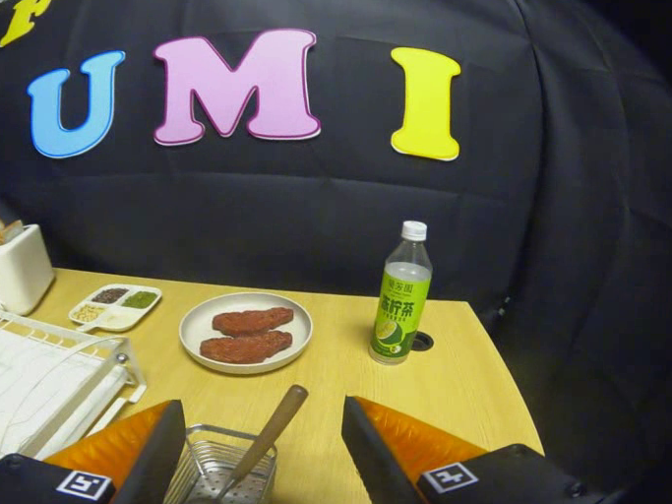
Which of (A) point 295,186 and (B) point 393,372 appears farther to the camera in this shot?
(A) point 295,186

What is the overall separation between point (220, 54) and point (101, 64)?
30.0cm

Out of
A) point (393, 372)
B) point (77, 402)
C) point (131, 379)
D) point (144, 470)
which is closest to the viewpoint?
point (144, 470)

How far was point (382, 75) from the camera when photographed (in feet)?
1.880

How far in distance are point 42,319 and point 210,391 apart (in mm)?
404

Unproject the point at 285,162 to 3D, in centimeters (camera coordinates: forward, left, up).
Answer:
(61.9, 9.3, 20.6)

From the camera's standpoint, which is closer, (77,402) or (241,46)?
(77,402)

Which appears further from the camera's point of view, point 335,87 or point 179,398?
point 335,87

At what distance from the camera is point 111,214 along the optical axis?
2.010 feet

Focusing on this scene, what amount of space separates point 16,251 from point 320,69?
72.6cm

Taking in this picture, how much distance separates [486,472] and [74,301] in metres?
0.699

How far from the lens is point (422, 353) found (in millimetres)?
426

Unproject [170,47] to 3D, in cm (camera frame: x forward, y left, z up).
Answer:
(49.2, 31.4, 52.5)

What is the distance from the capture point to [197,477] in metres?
0.198

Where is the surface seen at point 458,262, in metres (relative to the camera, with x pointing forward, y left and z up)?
(0.740, -0.297, -0.023)

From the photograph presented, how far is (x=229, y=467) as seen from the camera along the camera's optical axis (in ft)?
0.708

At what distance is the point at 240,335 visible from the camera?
434 millimetres

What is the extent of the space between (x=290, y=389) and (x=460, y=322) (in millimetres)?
403

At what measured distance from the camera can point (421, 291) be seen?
1.222ft

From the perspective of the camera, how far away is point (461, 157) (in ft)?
2.137

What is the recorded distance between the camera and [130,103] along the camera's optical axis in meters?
0.527

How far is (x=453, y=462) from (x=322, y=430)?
254mm

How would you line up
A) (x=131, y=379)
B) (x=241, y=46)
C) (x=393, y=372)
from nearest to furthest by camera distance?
(x=131, y=379), (x=393, y=372), (x=241, y=46)
